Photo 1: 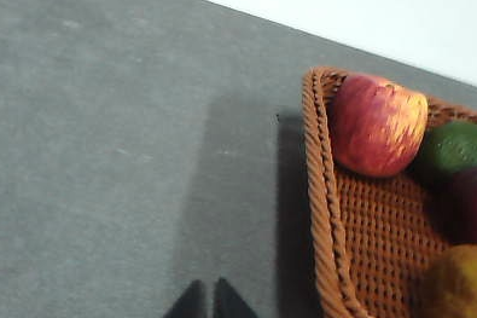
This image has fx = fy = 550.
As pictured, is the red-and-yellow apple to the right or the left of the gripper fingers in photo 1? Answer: right
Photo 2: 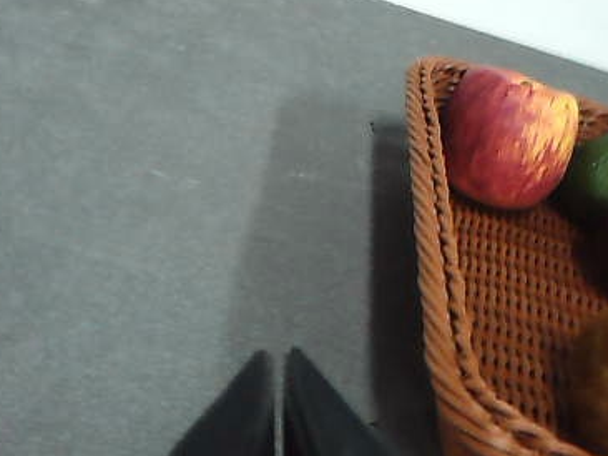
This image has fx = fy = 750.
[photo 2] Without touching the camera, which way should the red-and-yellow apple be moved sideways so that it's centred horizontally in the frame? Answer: left
